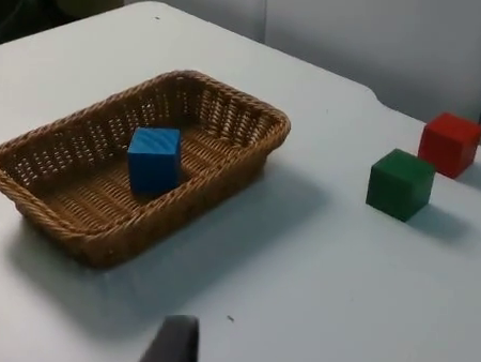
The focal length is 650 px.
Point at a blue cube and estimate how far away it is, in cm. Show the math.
Pixel: (155, 160)
Opposite edges: (127, 161), (180, 161)
Apparent size = 180 - 127 = 53 px
Actual size ≈ 5.4 cm
Distance = focal length × actual size / apparent size = 650 × 5.4 / 53 = 66.2 cm
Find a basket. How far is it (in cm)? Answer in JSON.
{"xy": [96, 249], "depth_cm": 57.7}
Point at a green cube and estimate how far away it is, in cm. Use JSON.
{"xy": [402, 184], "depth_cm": 66.6}
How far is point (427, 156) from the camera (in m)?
0.766
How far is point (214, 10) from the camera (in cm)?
119.4
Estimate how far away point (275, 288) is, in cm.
60.4
